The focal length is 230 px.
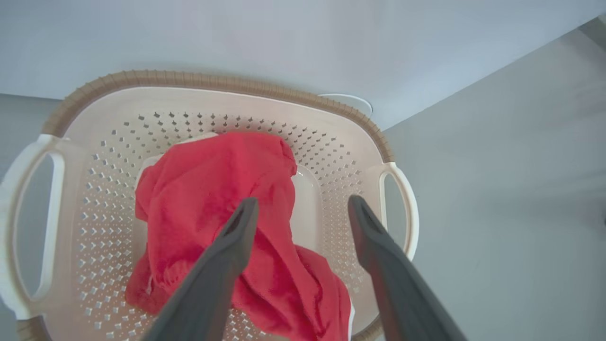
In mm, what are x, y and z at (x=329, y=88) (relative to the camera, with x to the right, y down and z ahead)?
(28, -113, 271)

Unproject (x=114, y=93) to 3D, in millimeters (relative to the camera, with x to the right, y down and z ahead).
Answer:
(-168, -81, 195)

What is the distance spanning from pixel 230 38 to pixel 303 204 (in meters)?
0.214

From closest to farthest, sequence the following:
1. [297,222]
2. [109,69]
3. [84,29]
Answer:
[84,29] < [109,69] < [297,222]

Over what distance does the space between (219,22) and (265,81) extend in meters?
0.080

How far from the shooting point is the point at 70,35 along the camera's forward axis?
0.533 feet

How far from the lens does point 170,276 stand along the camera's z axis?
16.9cm

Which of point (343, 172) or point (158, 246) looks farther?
point (343, 172)

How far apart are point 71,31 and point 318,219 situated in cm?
29.5

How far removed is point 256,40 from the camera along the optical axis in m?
0.188

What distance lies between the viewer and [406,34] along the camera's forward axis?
7.53 inches

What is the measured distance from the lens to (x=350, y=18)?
0.172 metres

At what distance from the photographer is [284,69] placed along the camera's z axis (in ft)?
0.755

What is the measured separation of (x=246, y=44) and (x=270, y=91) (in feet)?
0.167

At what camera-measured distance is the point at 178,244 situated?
0.171 m

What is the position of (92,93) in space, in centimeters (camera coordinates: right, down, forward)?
(-18.1, -7.8, 18.5)

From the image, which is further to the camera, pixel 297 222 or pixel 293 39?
pixel 297 222

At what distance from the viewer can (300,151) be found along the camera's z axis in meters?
0.307

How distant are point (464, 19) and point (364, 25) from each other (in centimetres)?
8.1

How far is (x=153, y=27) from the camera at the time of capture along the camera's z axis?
0.542 feet

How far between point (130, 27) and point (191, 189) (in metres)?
0.130

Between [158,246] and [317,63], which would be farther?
[317,63]

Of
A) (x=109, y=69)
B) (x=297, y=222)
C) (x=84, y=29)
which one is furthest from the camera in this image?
(x=297, y=222)
